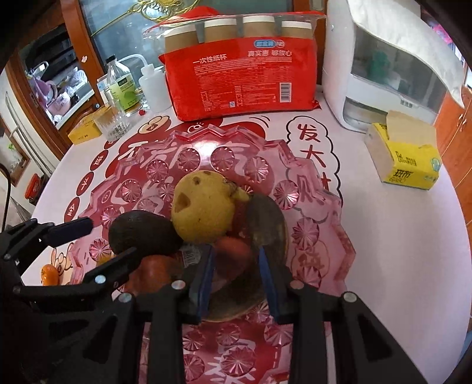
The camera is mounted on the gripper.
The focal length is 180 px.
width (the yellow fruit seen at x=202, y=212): 6.7cm
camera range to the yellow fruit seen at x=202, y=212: 15.1cm
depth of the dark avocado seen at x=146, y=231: 15.4cm
